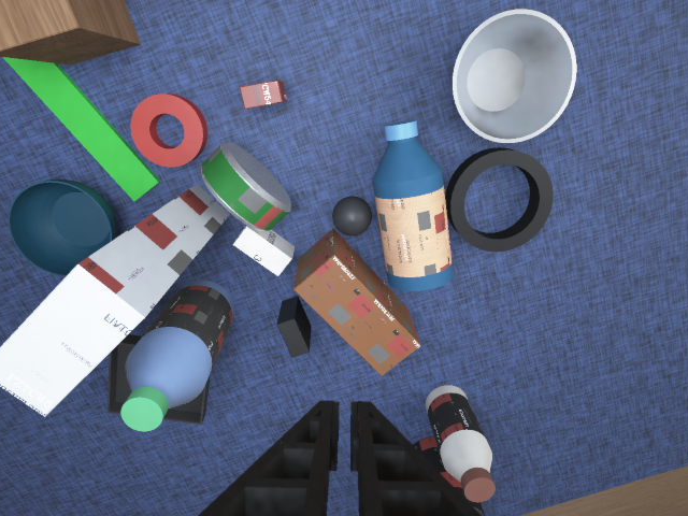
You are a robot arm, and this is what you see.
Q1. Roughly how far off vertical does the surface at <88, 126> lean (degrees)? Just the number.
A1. 90

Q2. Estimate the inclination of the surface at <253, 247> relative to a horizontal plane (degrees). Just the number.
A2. 0

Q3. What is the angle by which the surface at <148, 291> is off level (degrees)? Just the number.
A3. 90

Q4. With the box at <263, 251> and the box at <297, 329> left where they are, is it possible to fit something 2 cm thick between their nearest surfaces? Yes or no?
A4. yes

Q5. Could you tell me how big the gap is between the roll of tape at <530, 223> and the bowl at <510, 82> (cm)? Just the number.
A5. 2

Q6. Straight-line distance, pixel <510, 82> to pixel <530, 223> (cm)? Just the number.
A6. 14

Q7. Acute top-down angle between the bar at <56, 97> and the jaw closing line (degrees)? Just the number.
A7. 53

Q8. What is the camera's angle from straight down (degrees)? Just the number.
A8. 19

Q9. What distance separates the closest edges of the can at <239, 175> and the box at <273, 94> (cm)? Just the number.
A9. 3

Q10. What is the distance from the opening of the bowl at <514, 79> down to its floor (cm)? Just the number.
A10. 5

